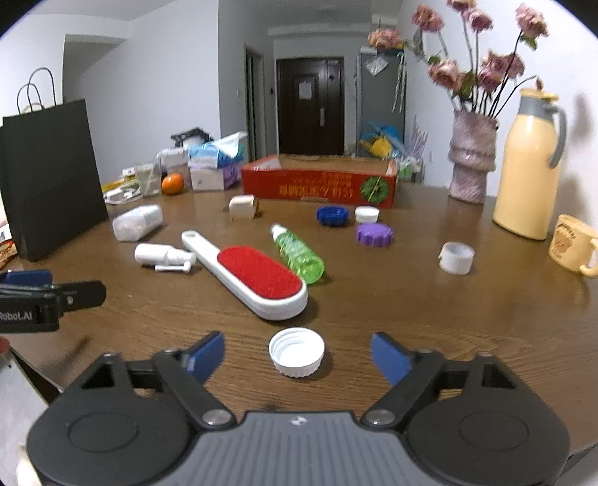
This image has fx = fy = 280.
If the gripper always grabs whichever remaining object is closest to the camera, would it grab the cream cube near x=243, y=206 later than the white cap near x=296, y=351?
Answer: yes
In a mirrored, selfie-style preview of this shot, which way from the white spray bottle near x=163, y=255 is the white cap near x=296, y=351: left or right?
Answer: left
